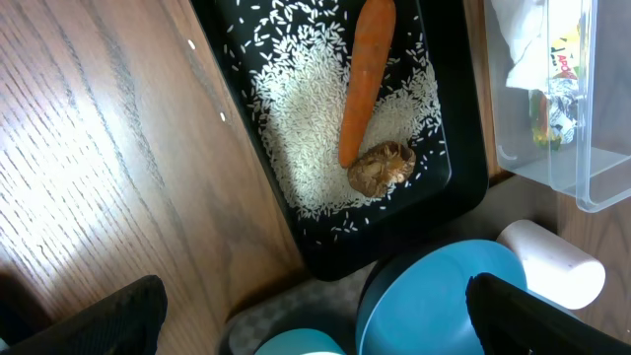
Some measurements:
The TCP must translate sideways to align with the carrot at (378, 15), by 44 mm right.
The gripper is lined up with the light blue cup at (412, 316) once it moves 111 mm right and 236 mm down.
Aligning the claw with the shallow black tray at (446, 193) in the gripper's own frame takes 132 mm right and 86 mm down.
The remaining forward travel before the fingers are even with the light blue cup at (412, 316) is 194 mm.
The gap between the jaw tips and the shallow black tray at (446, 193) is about 269 mm.
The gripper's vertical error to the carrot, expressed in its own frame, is 77 mm up.
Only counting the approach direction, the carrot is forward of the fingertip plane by 192 mm.
